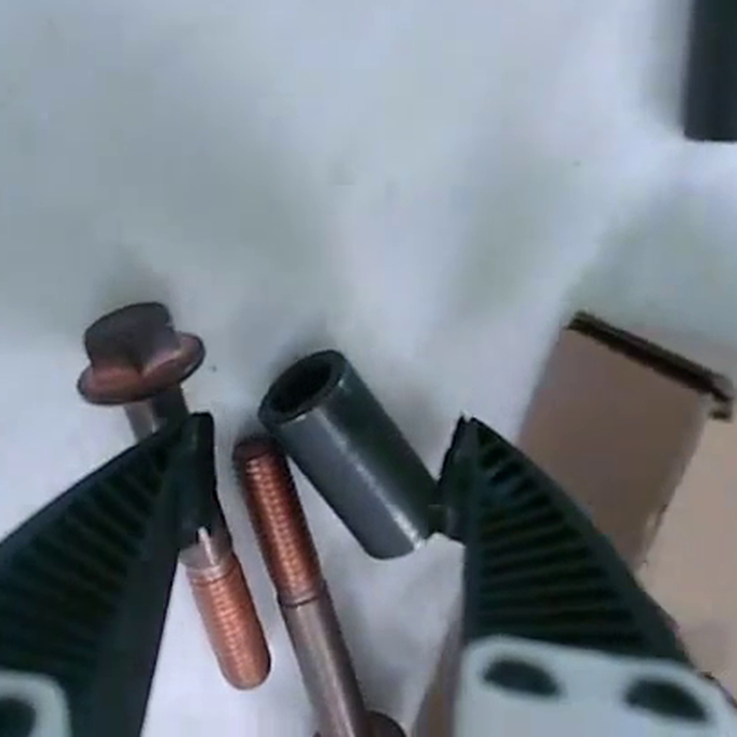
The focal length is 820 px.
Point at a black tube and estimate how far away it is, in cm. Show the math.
Pixel: (318, 409)
Endpoints: (287, 369), (424, 540)
Apparent span = √((424 - 287)² + (540 - 369)²) = 219 px
True span ≈ 4.2 cm
Distance from the camera = focal length · true span / apparent span = 820 · 4.2 / 219 = 15.7 cm
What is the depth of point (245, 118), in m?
0.14
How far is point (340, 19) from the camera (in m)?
0.14
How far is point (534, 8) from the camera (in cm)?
14.7
